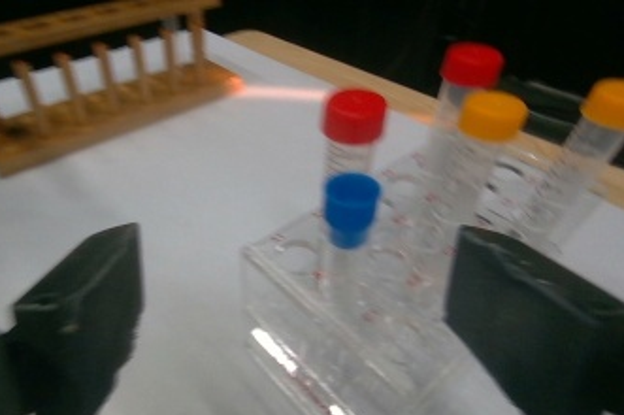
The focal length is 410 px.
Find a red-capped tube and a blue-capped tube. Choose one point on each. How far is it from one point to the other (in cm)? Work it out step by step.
Red-capped tube: pixel (355, 117), depth ≈ 12.8 cm
Blue-capped tube: pixel (349, 214), depth ≈ 11.4 cm
Difference across the image ≈ 3.1 cm
Depth difference = 12.8 - 11.4 = 1.4 cm
Total distance = √(difference across the image² + depth difference²) = √(3.1² + 1.4²) = 3.4 cm
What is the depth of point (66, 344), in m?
0.064
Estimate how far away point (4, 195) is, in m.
0.299
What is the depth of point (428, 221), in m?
0.179
